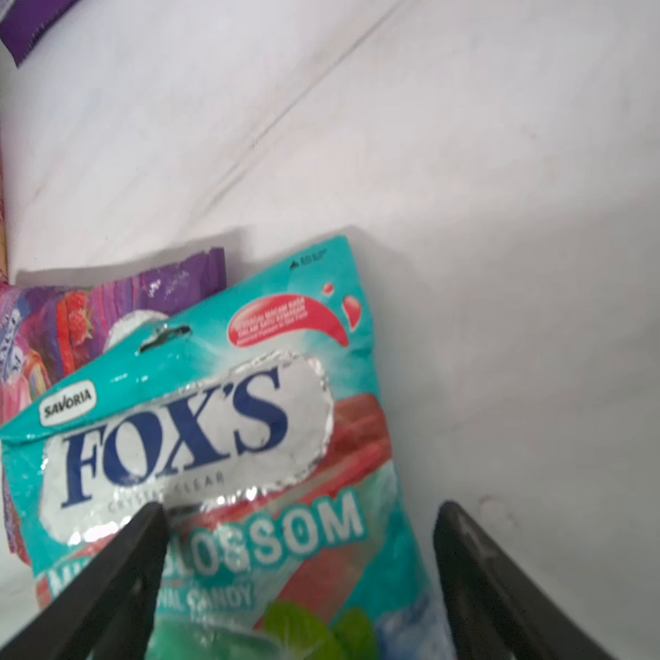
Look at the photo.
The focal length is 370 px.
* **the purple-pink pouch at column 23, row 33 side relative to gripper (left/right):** left
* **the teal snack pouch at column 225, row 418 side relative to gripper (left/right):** left
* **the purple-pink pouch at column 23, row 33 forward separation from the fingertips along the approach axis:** 16.6 cm
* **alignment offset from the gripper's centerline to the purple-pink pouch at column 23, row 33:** left 13.6 cm and up 12.2 cm
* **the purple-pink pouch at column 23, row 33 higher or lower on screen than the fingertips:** higher
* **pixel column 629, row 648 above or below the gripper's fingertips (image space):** below
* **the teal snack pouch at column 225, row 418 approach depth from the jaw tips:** 1.5 cm
